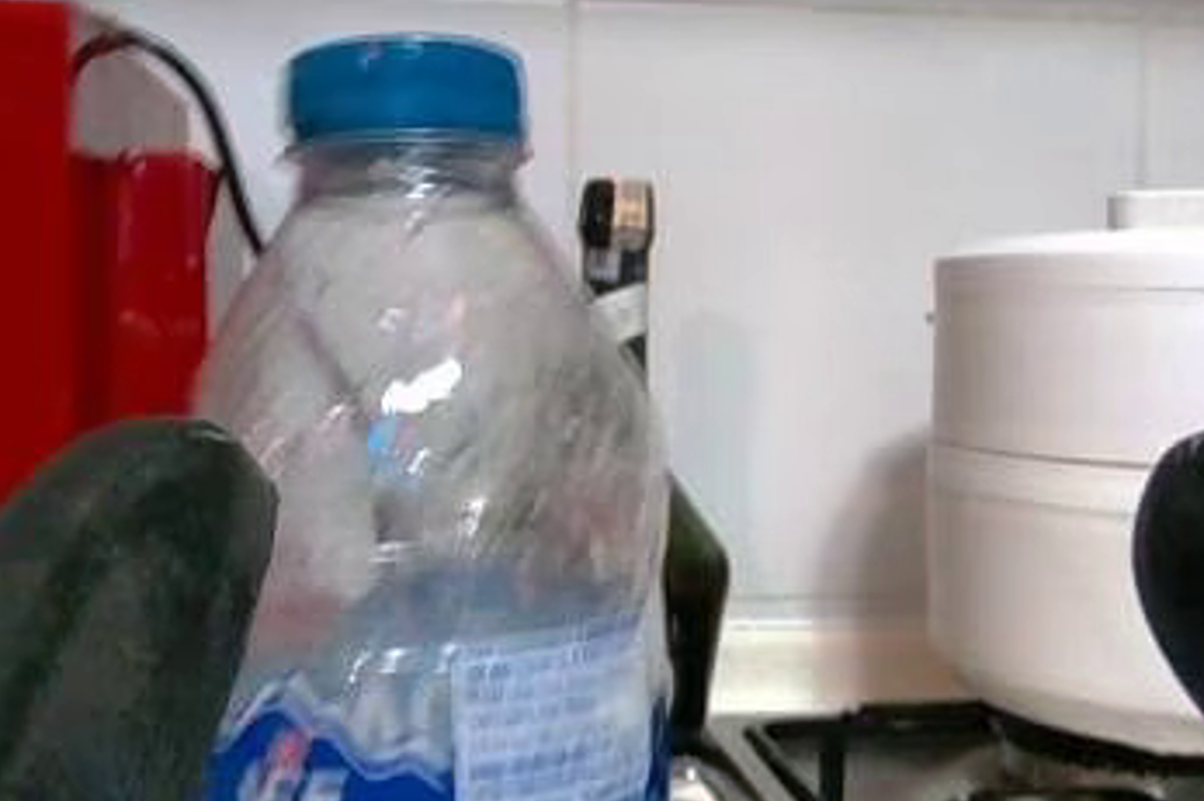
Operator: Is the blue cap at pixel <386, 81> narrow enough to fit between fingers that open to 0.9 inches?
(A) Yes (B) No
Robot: A
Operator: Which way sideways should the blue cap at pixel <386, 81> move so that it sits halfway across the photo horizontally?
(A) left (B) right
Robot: B
